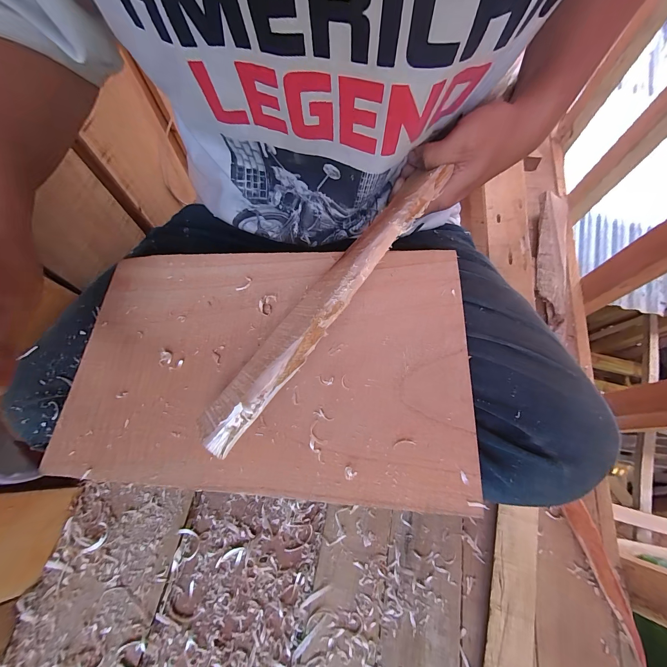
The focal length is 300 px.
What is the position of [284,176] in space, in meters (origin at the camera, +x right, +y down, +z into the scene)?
(-0.046, -0.149, 0.287)

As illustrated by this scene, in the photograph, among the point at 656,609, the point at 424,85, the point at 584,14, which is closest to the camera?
the point at 424,85

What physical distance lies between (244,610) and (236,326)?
1.177 ft

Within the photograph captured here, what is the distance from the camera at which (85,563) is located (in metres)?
0.38

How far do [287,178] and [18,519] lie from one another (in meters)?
0.48

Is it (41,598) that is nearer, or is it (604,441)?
(604,441)

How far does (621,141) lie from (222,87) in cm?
61.6

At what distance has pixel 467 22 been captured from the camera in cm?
16.6

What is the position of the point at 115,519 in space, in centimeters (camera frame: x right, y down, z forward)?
(-28.8, 24.6, 40.2)

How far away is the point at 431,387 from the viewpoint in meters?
0.23

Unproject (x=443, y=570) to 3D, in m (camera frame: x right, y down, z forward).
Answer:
(0.137, 0.296, 0.378)

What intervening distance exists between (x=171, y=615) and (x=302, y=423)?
1.158ft

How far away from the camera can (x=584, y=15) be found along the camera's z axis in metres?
0.23

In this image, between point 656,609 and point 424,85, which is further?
point 656,609

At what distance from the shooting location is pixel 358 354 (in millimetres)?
244

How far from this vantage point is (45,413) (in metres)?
0.27

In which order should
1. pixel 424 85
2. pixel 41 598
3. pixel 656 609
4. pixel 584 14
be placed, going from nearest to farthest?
1. pixel 424 85
2. pixel 584 14
3. pixel 656 609
4. pixel 41 598

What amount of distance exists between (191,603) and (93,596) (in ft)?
0.40

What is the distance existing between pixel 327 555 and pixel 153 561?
22.0cm

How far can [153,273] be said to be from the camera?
0.965 ft

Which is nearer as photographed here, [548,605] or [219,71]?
[219,71]

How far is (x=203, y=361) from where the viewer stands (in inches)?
10.08

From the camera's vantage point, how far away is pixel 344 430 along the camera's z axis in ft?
0.73
